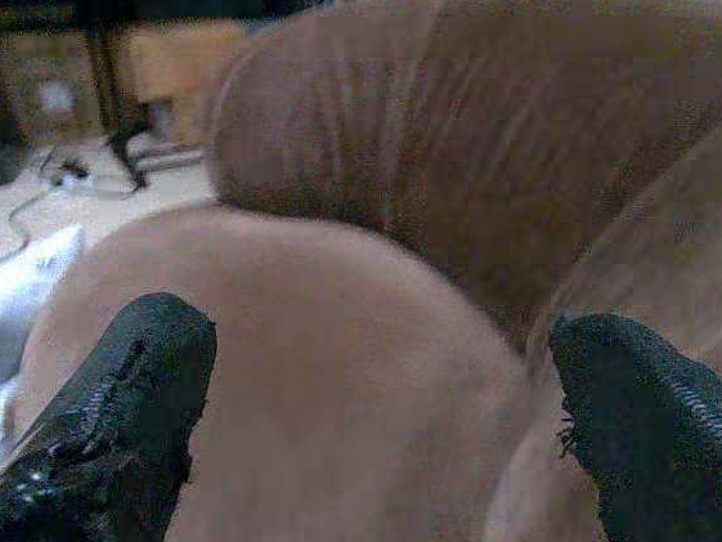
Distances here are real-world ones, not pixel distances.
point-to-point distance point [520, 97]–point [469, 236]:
6.5 inches
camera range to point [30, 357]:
20.5 inches
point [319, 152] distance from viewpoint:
29.6 inches
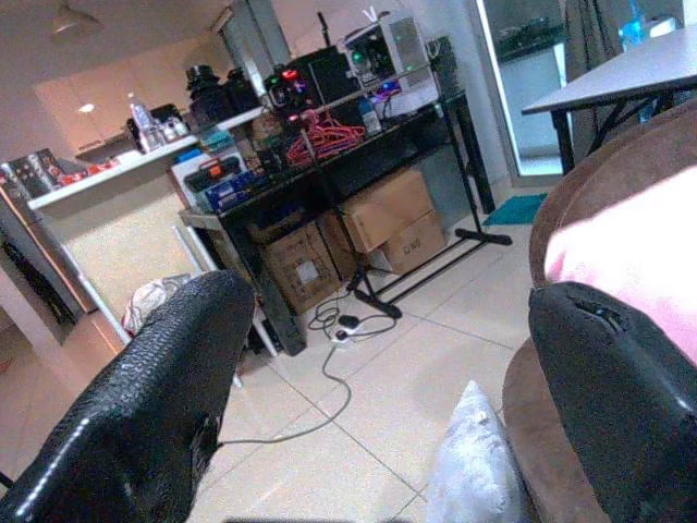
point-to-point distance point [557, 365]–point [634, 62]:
54.5 inches
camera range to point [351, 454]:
50.1 inches
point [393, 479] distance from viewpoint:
45.0 inches
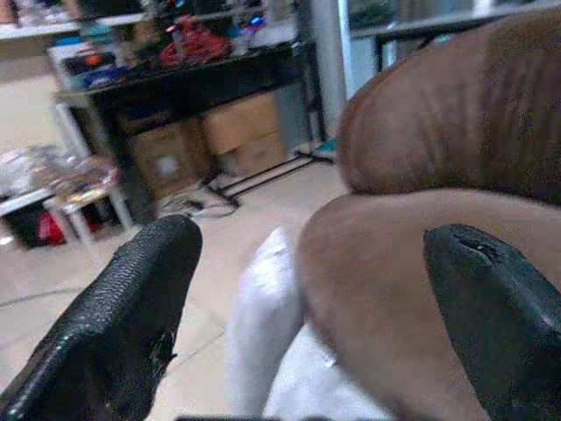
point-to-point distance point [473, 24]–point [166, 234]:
41.9 inches
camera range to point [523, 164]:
27.6 inches
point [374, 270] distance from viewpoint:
22.6 inches
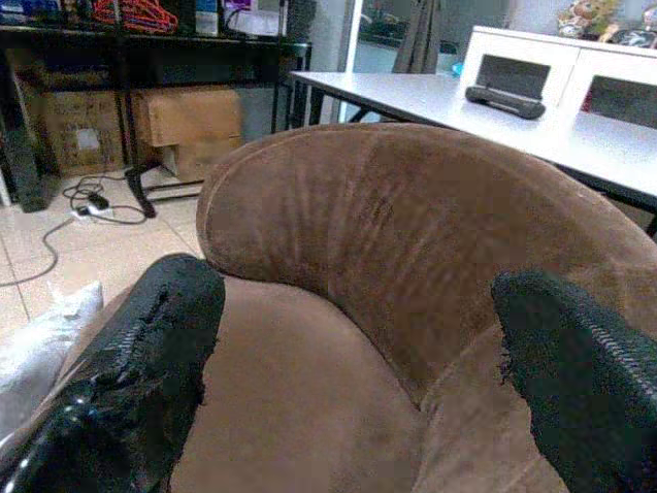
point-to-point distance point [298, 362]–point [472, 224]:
13.2 inches
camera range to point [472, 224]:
23.6 inches
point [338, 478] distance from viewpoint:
20.3 inches
